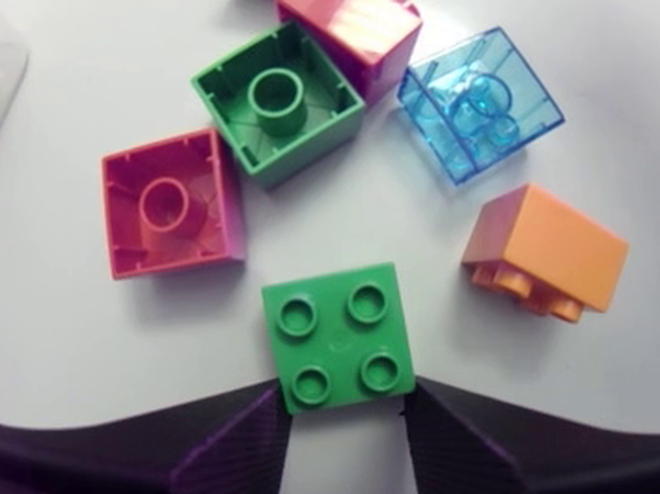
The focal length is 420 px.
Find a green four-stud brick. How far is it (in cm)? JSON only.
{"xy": [336, 336], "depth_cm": 9.8}
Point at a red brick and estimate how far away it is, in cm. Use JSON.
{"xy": [351, 23], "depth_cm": 8.6}
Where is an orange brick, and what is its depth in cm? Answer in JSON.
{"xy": [549, 252], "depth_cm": 8.7}
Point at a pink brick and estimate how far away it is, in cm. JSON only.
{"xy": [166, 202], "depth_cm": 9.9}
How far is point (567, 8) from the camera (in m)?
0.118
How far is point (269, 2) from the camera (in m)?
0.114
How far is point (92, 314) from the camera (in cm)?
11.3
